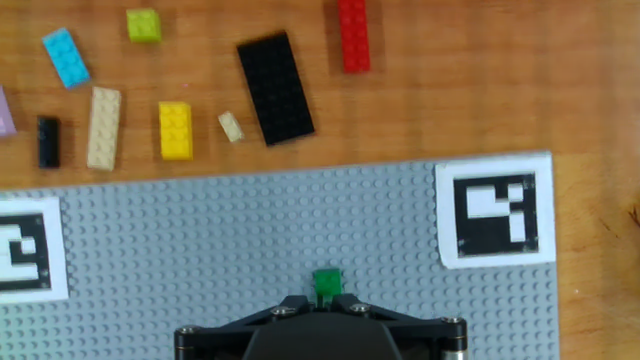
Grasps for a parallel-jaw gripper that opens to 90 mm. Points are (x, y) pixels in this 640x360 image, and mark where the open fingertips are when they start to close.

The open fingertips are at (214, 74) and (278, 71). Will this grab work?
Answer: No

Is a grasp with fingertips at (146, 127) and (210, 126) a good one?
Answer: Yes

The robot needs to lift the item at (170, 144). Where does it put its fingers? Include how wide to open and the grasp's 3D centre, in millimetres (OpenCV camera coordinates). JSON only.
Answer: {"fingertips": [[170, 181], [186, 83]], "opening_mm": 61, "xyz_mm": [-90, -33, 282]}

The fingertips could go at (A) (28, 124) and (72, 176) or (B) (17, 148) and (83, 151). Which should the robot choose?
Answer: B

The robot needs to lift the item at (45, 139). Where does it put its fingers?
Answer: [[27, 140], [74, 142]]

